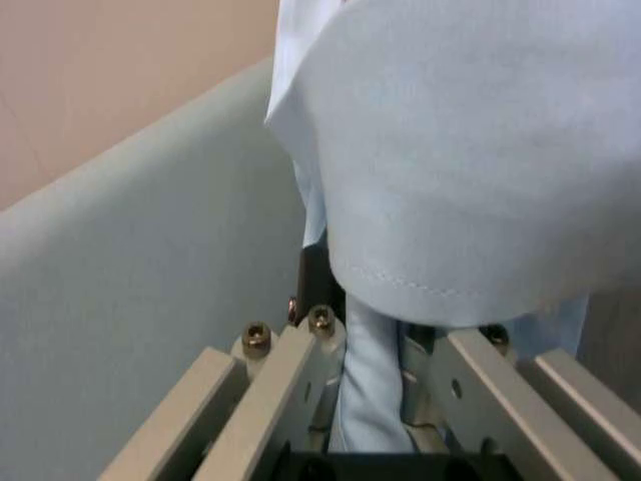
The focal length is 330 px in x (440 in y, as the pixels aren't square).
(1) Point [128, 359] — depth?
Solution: It's about 18.5 inches away.
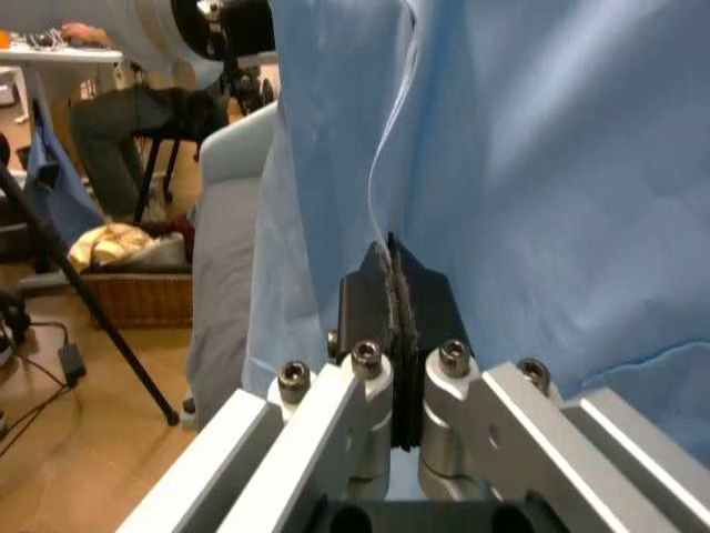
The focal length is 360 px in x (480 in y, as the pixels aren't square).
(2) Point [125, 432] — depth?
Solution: It's about 41.9 inches away.
